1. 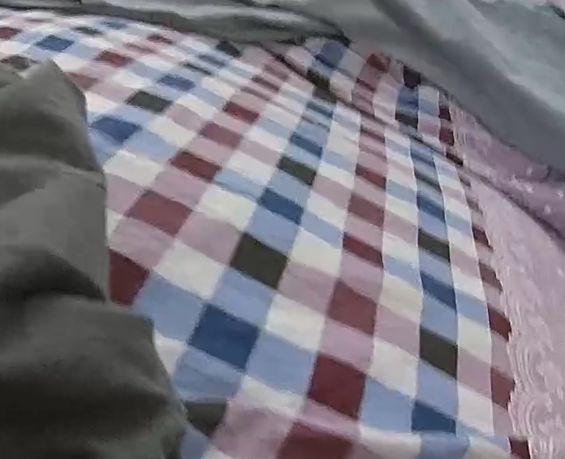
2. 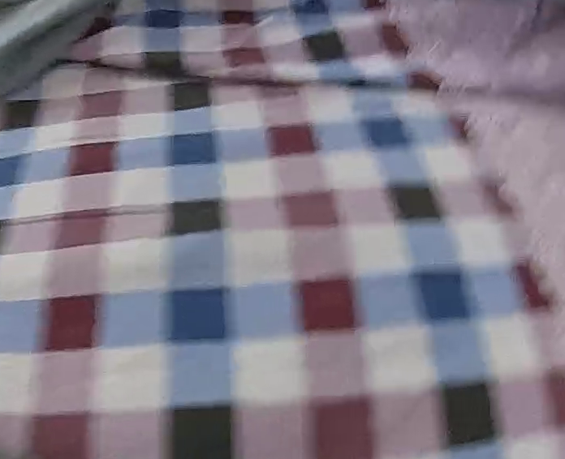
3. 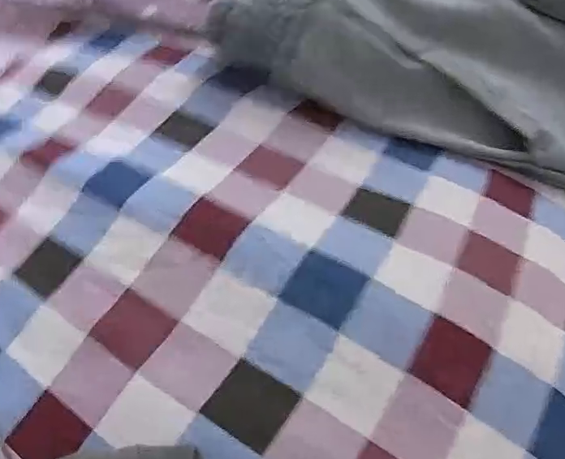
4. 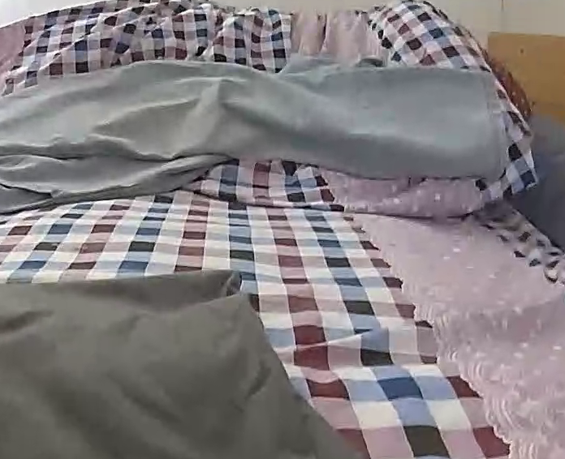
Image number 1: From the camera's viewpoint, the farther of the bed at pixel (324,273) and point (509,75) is point (509,75).
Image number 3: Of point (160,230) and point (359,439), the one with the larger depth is point (160,230).
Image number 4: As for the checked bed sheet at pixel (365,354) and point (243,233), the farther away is point (243,233).
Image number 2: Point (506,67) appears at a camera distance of thirty centimetres.
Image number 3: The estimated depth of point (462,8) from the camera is twenty-four centimetres.
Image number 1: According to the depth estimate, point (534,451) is nineteen centimetres from the camera.
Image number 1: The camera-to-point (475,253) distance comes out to thirty-four centimetres.
